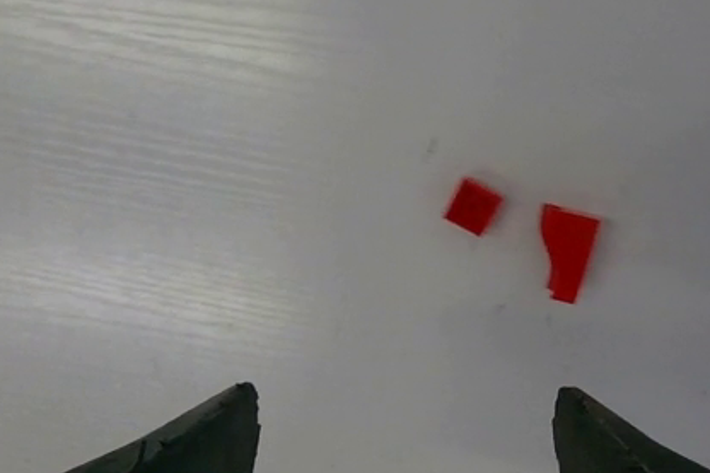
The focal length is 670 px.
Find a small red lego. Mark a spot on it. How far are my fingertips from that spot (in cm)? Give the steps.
Where the fingertips would meet: pixel (402, 400), depth ≈ 14.9 cm
Small red lego: pixel (471, 207), depth ≈ 24.1 cm
Forward = object depth - fingertip depth = 24.1 - 14.9 = 9.2 cm
Right of the fingertips ≈ 2.2 cm
Down from the fingertips ≈ -5.8 cm
Straight-line distance = √(forward² + right² + down²) = √(9.2² + 2.2² + (-5.8)²) = 11.1 cm
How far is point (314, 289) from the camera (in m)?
0.26
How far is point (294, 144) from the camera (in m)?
0.25
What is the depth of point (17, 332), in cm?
27.5
